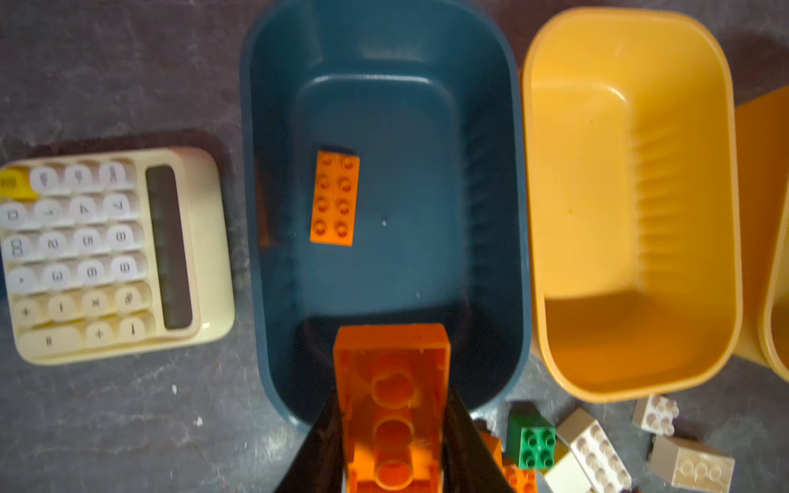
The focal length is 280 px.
Can you tell whether the orange brick at (333, 201) is broader than 0.01 m? Answer yes or no. Yes.
closer to camera: the green lego brick at (530, 430) or the cream keypad calculator? Answer in a sentence. Pretty sure it's the cream keypad calculator.
